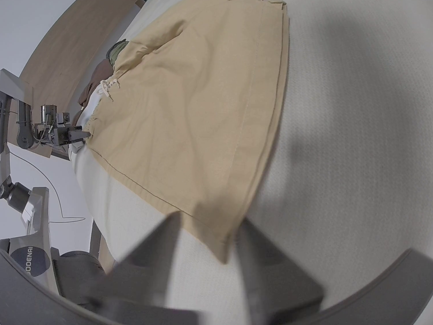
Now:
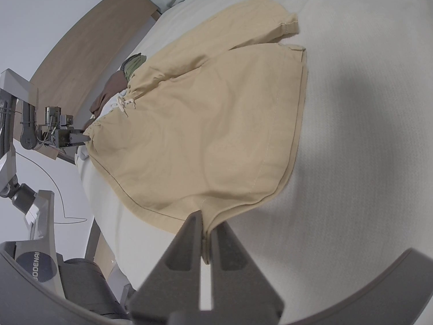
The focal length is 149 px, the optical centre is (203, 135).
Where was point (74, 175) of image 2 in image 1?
[69, 171]
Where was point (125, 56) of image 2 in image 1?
[110, 45]
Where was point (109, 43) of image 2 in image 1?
[94, 34]
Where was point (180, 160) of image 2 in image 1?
[161, 126]
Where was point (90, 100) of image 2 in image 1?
[78, 92]
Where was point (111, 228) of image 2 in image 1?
[102, 213]
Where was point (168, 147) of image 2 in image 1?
[149, 117]
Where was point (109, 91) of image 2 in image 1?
[95, 80]
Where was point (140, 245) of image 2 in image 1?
[128, 227]
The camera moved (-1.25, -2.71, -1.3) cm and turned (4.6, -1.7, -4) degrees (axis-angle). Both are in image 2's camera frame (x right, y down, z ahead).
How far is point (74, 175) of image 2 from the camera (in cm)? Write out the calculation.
Match in image 1: (69, 171)
Lens distortion: too large to triangulate
Depth by eye: about 79.4 cm
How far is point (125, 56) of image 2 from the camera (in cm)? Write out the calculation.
Match in image 1: (110, 45)
Lens distortion: too large to triangulate
Depth by eye: about 98.7 cm
